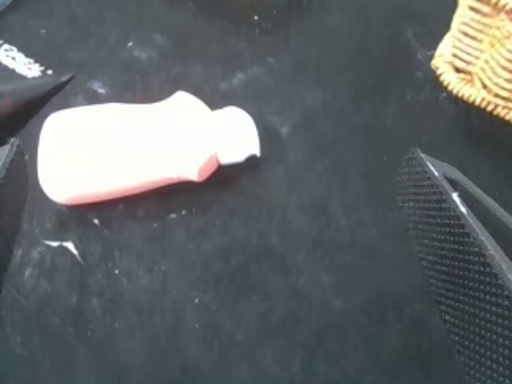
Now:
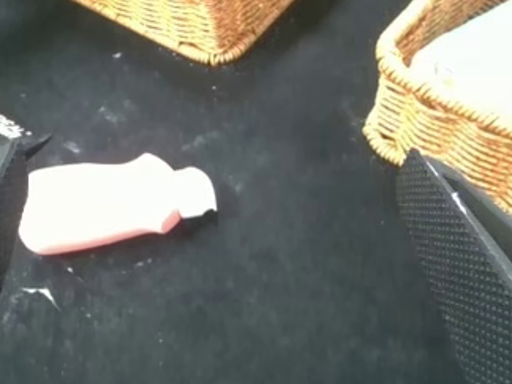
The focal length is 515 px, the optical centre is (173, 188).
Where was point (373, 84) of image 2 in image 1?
[448, 7]
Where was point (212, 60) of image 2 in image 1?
out of view
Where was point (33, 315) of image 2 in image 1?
[57, 270]
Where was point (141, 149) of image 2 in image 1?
[174, 87]
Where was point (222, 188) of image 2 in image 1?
[266, 131]
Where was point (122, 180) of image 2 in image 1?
[153, 123]
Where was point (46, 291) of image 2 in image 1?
[70, 245]
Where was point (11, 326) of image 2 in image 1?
[33, 282]
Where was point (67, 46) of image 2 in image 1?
out of view
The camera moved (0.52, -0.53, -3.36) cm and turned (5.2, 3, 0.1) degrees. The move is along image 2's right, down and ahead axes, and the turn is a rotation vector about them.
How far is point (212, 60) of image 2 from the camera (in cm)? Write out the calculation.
In image 1: out of view, so can't triangulate
Depth: about 36.9 cm
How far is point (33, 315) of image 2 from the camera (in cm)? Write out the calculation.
In image 1: (57, 270)
Lens distortion: small
Corrected for the turn = (57, 270) rotated by (-5.2, -3, -0.1) degrees = (26, 320)
Shift in x = 26 - 33 = -7 px, too small to triangulate
Depth: about 30.0 cm
